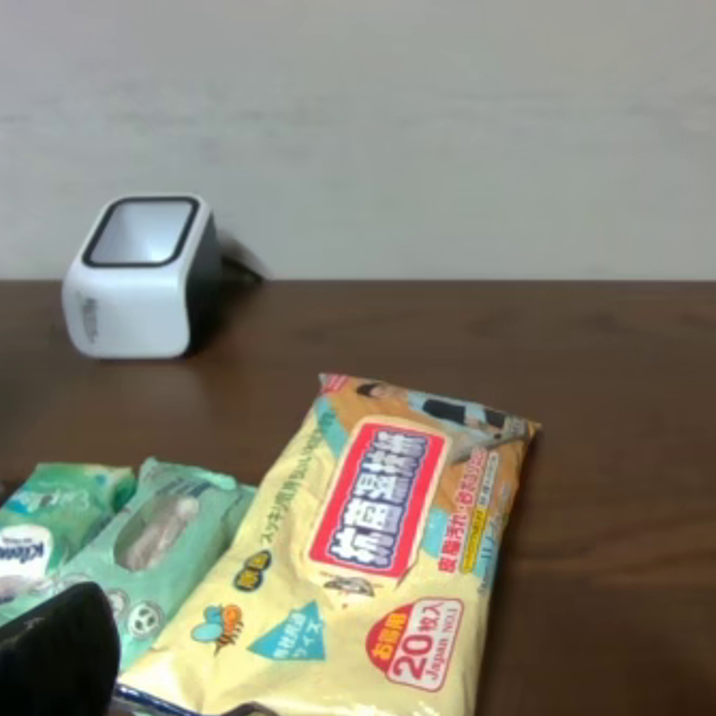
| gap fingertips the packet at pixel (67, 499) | 28.5 cm |
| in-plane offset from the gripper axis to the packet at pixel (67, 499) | left by 17.9 cm and down by 11.0 cm |
